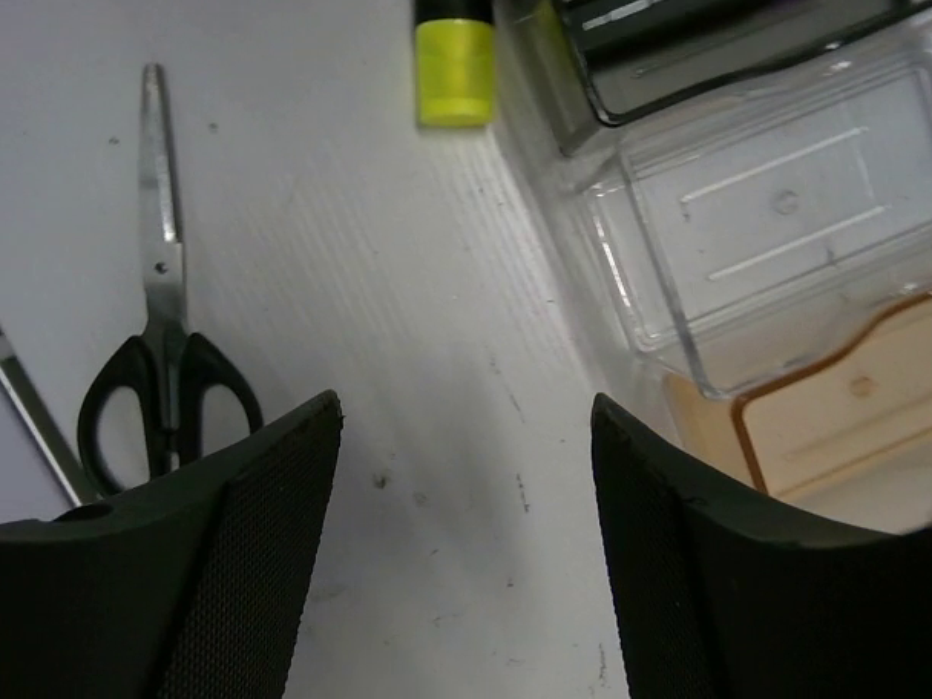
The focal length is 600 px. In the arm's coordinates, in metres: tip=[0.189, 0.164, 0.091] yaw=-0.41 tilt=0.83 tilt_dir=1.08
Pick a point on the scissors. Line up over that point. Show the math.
Scissors: pixel (160, 394)
Spot straight below the gripper: (454, 371)
Gap right in the image ≈ -0.107 m
Gap up in the image ≈ -0.008 m
Image right, in the arm's axes = (cos(yaw), sin(yaw)) = (cos(-0.41), sin(-0.41)) = (0.917, -0.399)
Image up, in the arm's axes = (-sin(yaw), cos(yaw)) = (0.399, 0.917)
Move = gap right × image right + gap up × image up = -0.107 × (0.917, -0.399) + (-0.008) × (0.399, 0.917) = (-0.101, 0.035) m
New position = tip + move = (0.189, 0.164) + (-0.101, 0.035) = (0.088, 0.199) m
Length of the move = √((-0.101)² + 0.035²) = 0.107 m
Already lined up (within 0.02 m)? 0.107 ≥ 0.02, so no
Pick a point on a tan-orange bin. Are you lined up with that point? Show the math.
Tan-orange bin: pixel (857, 408)
Spot straight below the gripper: (454, 371)
Gap right in the image ≈ 0.165 m
Gap up in the image ≈ -0.016 m
Image right, in the arm's axes = (cos(yaw), sin(yaw)) = (cos(-0.41), sin(-0.41)) = (0.917, -0.399)
Image up, in the arm's axes = (-sin(yaw), cos(yaw)) = (0.399, 0.917)
Move = gap right × image right + gap up × image up = 0.165 × (0.917, -0.399) + (-0.016) × (0.399, 0.917) = (0.145, -0.081) m
New position = tip + move = (0.189, 0.164) + (0.145, -0.081) = (0.334, 0.083) m
Length of the move = √(0.145² + (-0.081)²) = 0.166 m
Lined up (within 0.02 m)? 0.166 ≥ 0.02, so no
